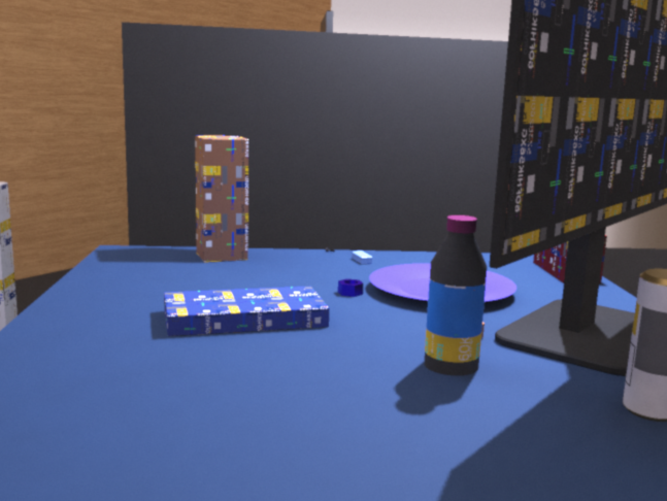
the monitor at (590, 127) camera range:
758 mm
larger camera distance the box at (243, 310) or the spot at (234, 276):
the spot at (234, 276)
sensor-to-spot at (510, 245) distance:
652 mm
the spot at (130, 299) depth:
982 mm
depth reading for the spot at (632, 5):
797 mm
